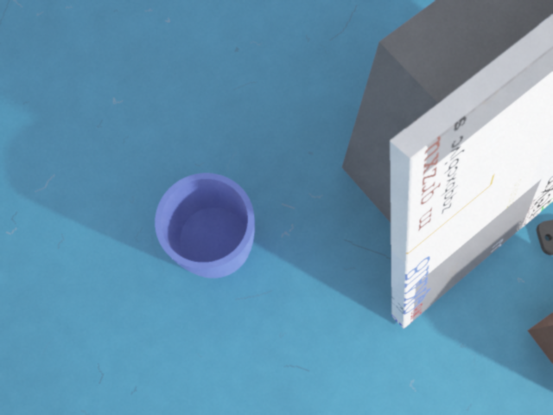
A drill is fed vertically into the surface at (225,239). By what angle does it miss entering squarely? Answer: 0 deg
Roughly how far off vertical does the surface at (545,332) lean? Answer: 0 deg
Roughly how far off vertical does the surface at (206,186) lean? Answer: 2 deg
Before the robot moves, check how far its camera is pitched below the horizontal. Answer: 74 deg
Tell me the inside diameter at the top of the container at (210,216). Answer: 4.1cm
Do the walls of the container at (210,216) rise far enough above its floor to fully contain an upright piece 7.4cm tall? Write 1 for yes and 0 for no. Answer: 0
